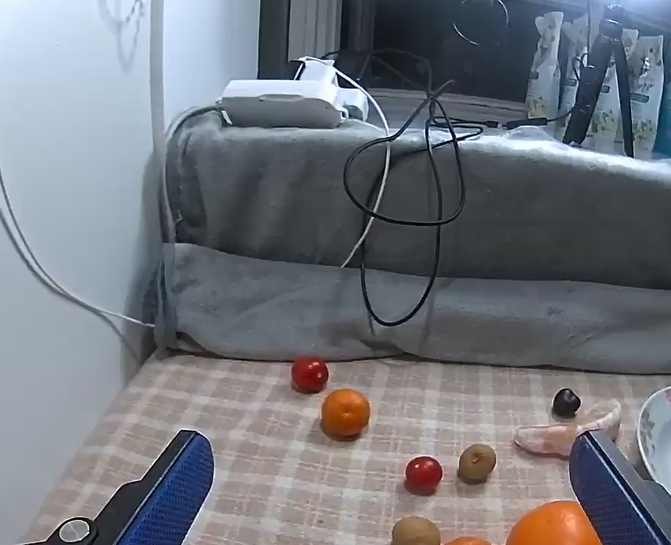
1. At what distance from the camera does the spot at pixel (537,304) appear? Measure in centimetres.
39.6 centimetres
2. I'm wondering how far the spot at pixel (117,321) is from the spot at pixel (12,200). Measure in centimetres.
17.5 centimetres
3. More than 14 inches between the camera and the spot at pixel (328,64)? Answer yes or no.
yes
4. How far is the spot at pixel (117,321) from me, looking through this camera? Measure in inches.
15.6 inches
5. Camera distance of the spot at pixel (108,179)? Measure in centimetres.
36.7 centimetres
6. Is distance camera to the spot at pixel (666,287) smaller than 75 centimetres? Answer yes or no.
yes
